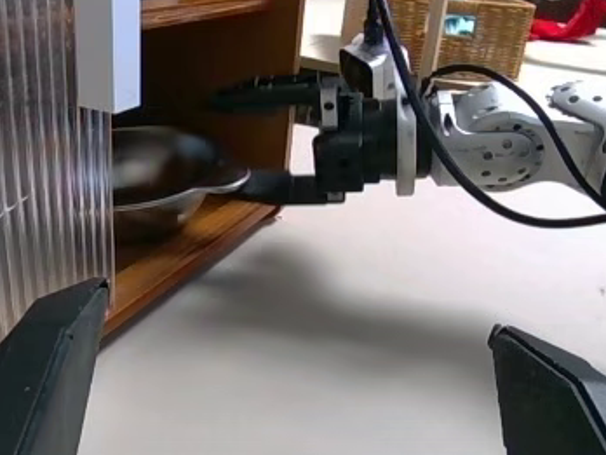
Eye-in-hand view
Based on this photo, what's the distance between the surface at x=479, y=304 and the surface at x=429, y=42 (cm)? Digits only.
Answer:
59
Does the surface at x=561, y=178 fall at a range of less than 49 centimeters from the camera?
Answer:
Yes.
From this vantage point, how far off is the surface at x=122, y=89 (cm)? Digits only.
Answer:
27
